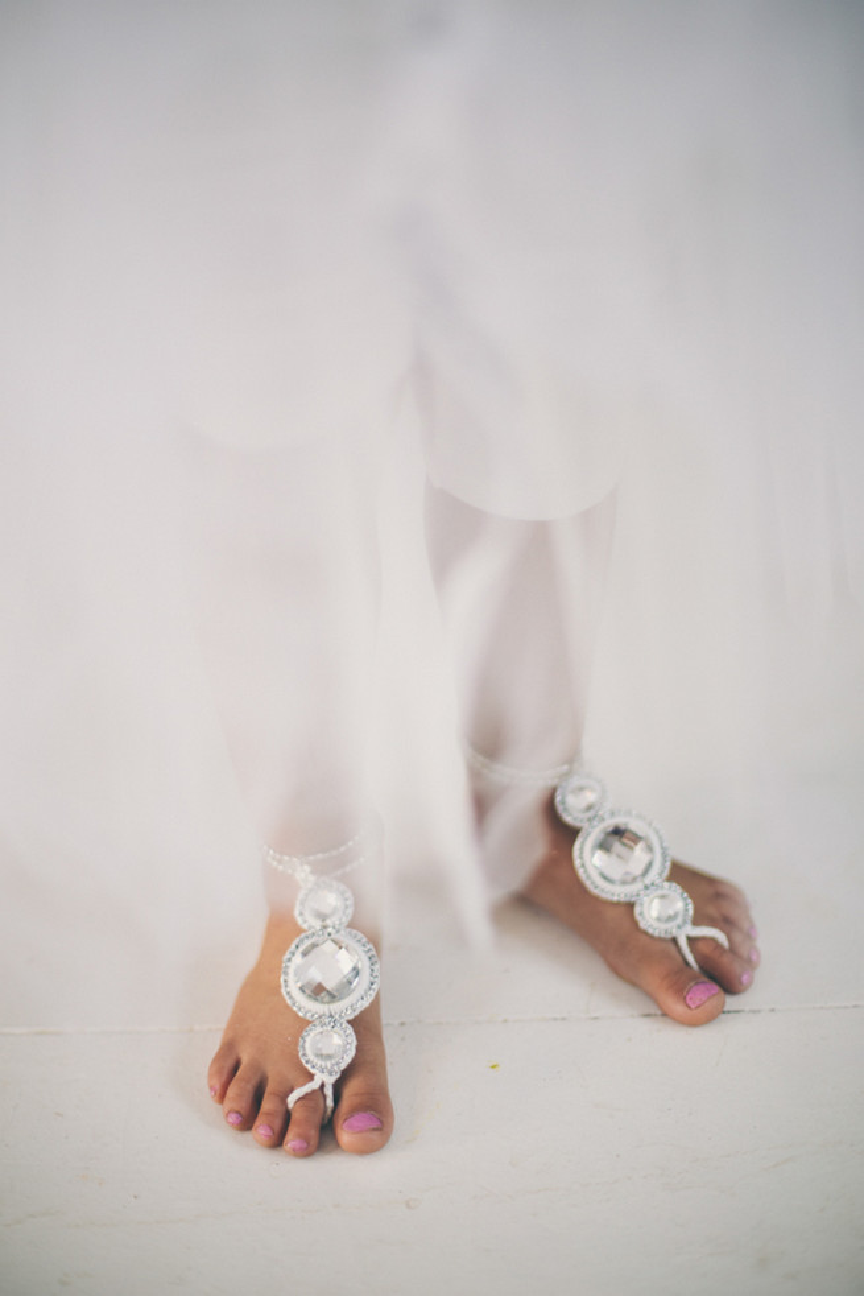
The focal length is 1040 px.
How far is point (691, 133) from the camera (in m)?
0.476
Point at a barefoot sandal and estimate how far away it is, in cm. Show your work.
Pixel: (327, 961)
Endpoints: (325, 1117), (333, 850)
Span in pixels = √((333 - 325)² + (1117 - 850)²) = 267 px
True span ≈ 13.0 cm
Distance = focal length · true span / span in pixels = 1040 · 13.0 / 267 = 50.6 cm
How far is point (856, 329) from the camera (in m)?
0.532
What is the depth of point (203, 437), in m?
0.473
